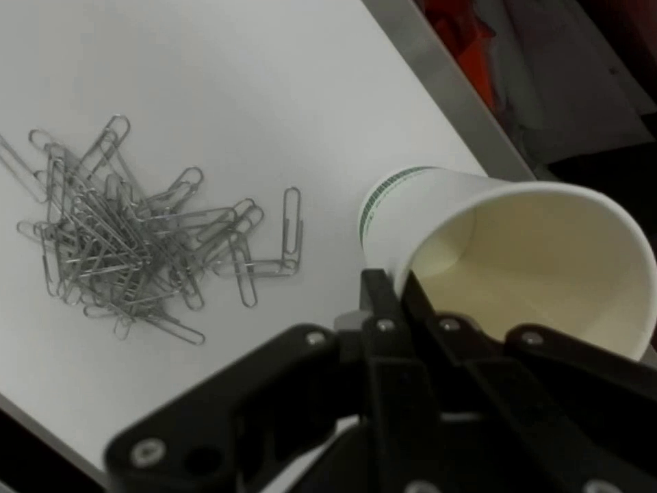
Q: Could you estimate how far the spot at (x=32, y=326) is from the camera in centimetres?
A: 29.4
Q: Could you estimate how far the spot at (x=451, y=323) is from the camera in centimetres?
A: 13.1
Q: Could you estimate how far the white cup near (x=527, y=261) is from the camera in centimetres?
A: 20.7
